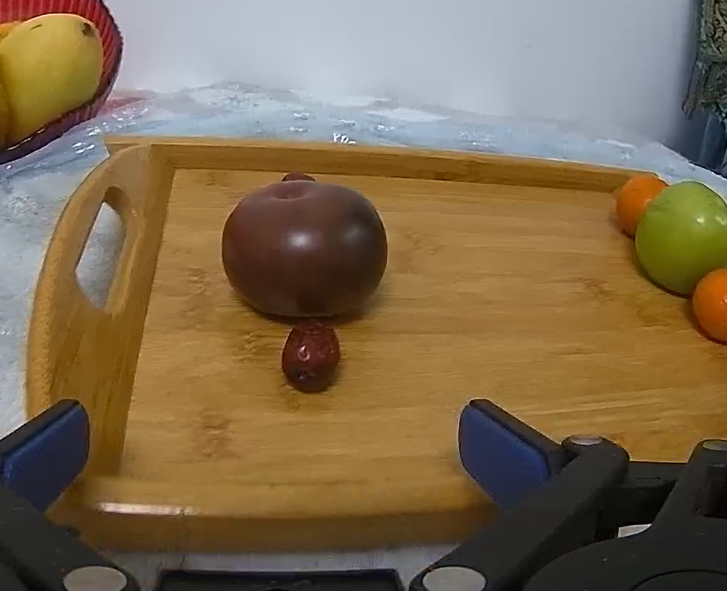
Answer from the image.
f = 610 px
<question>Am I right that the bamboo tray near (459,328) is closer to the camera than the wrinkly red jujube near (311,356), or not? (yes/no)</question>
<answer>no</answer>
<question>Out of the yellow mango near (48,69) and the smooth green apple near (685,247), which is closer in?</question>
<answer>the smooth green apple</answer>
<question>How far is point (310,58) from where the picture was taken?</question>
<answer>63.6 centimetres</answer>
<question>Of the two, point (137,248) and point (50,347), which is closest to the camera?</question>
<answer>point (50,347)</answer>
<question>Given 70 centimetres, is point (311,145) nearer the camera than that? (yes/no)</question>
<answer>yes</answer>
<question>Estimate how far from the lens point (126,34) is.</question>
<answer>57.5 centimetres</answer>
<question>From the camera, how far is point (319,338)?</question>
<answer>21.1 centimetres</answer>
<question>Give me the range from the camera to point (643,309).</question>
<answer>29.1 centimetres</answer>
